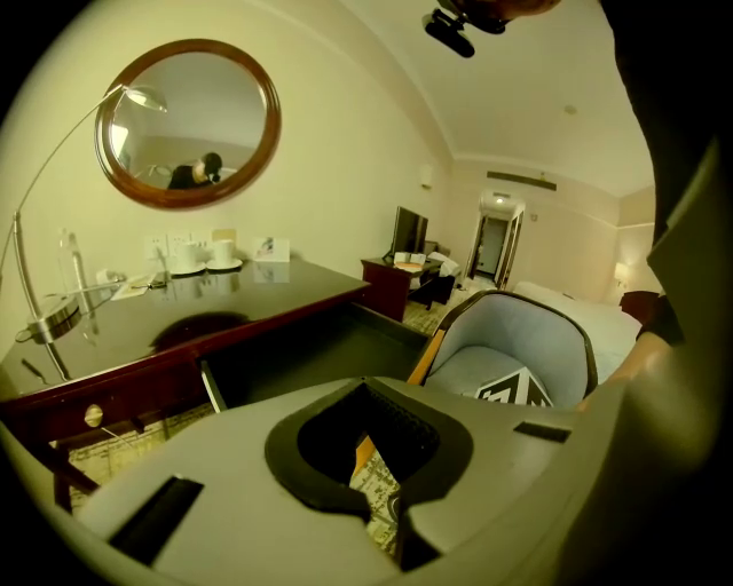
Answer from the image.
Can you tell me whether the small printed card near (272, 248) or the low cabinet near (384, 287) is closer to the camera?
the small printed card

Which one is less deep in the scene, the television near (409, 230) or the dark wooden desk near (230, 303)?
the dark wooden desk

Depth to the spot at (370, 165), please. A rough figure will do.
118 centimeters

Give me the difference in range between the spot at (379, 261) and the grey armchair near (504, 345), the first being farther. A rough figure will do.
57 centimeters

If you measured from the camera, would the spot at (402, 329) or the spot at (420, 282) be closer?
the spot at (402, 329)

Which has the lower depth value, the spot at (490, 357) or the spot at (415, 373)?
the spot at (415, 373)

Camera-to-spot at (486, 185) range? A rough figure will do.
267 centimeters

